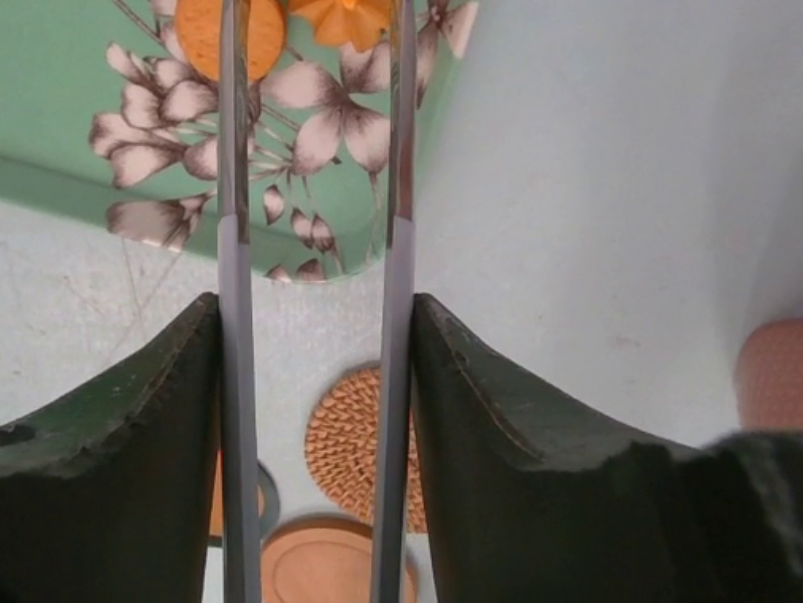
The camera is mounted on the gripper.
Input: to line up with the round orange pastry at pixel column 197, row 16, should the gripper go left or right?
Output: left
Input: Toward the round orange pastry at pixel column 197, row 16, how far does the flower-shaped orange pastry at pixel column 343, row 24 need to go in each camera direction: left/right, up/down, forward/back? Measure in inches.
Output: left: 2.1 inches; up: 0.2 inches; forward: 0.3 inches
